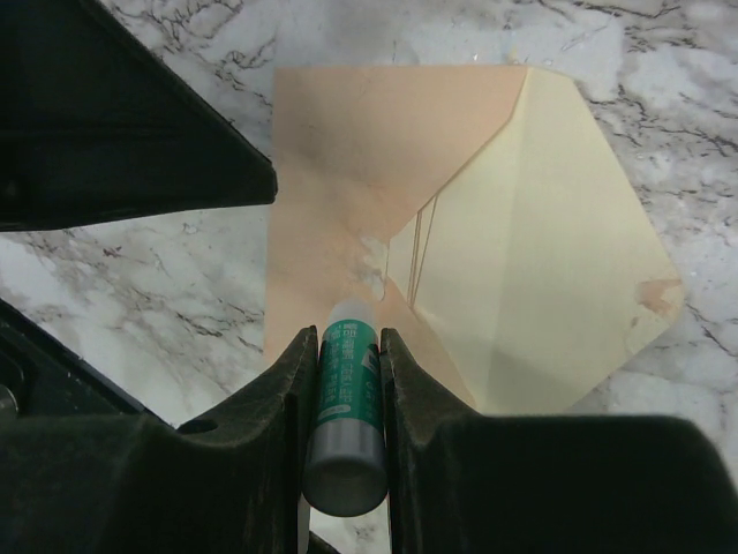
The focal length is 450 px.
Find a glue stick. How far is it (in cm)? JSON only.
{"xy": [344, 479], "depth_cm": 9.7}
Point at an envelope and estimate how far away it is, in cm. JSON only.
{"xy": [462, 199], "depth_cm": 19.1}
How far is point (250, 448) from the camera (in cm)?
6.4
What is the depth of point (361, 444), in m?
0.099
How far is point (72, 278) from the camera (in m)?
0.272
